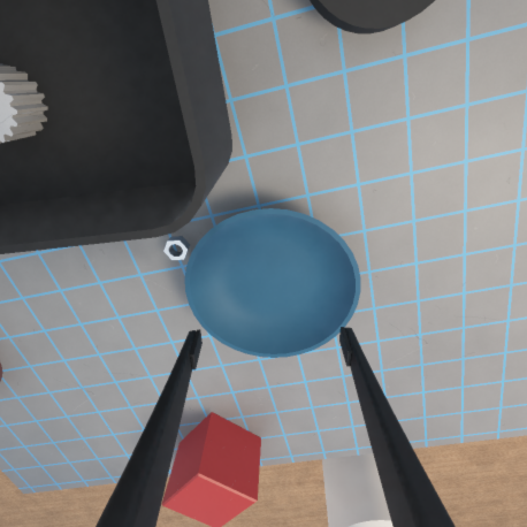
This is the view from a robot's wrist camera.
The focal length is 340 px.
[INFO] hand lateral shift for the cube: 4 cm left
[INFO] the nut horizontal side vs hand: Left
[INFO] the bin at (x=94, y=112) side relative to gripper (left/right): Left
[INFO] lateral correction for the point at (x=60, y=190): 12 cm left
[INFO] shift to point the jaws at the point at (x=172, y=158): 5 cm left; 6 cm up
